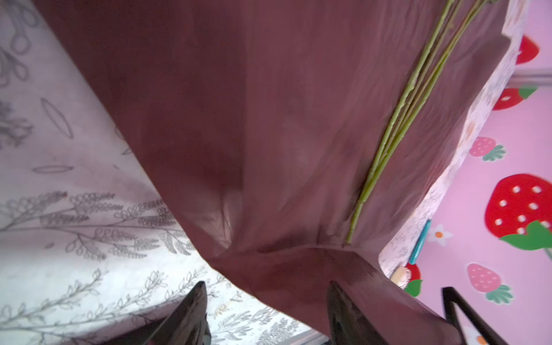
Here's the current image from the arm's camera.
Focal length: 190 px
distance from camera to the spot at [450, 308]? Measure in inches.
9.1 in
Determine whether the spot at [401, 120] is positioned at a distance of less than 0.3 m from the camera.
Yes
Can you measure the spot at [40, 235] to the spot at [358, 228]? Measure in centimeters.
29.2 cm
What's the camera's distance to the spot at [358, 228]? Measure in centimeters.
26.8 cm
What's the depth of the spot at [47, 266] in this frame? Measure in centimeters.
8.5 cm
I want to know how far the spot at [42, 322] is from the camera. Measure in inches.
3.6 in
